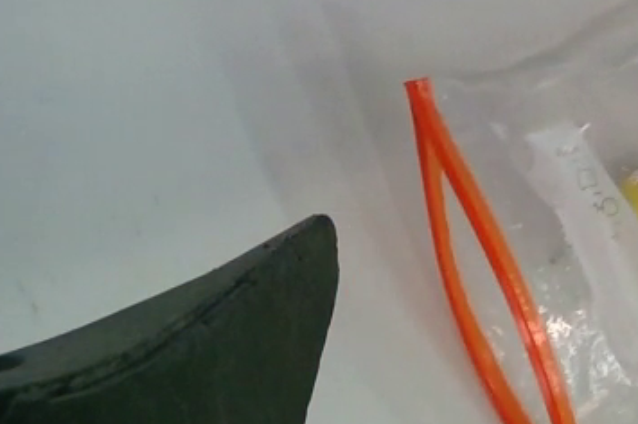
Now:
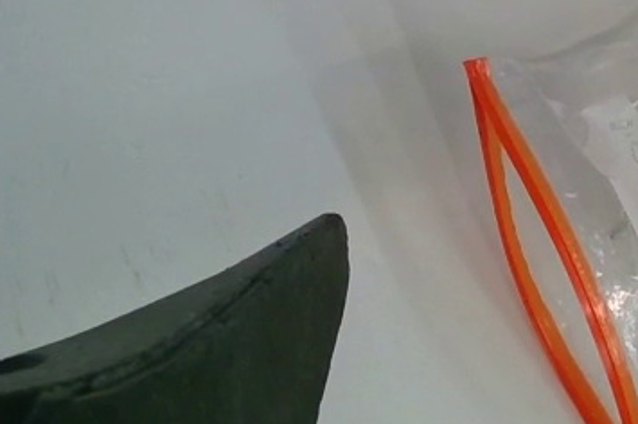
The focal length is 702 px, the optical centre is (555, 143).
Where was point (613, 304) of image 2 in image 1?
[555, 337]
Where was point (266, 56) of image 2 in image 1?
[189, 69]
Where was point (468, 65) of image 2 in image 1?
[409, 86]
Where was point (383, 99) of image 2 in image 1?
[316, 118]
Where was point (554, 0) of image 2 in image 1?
[498, 15]
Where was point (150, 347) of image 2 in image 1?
on the gripper
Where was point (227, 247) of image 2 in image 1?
[141, 277]
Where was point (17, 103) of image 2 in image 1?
out of view
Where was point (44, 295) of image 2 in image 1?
out of view
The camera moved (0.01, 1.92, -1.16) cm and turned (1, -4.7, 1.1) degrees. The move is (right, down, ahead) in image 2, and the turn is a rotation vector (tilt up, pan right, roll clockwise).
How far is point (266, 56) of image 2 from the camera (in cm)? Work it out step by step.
Same point in image 1: (189, 69)
Lens distortion: small
Without the rotation = (189, 69) rotated by (-1, 4.7, -1.1) degrees = (259, 90)
Parallax in y = 90 − 56 = 34 px
Pixels from centre = 90 − 143 = -53 px
Depth = (focal length × move down − pixels from centre × move ahead) / parallax = (702 × 1.92 − (-53) × (-1.16)) / 34 = (1347.84 − 61.48) / 34 = 1286.36 / 34 = 37.8 cm
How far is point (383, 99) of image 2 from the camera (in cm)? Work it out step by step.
Same point in image 1: (316, 118)
Lens distortion: small
Without the rotation = (316, 118) rotated by (-1, 4.7, -1.1) degrees = (378, 135)
Parallax in y = 135 − 99 = 36 px
Pixels from centre = 135 − 143 = -8 px
Depth = (focal length × move down − pixels from centre × move ahead) / parallax = (702 × 1.92 − (-8) × (-1.16)) / 36 = (1347.84 − 9.28) / 36 = 1338.56 / 36 = 37.2 cm
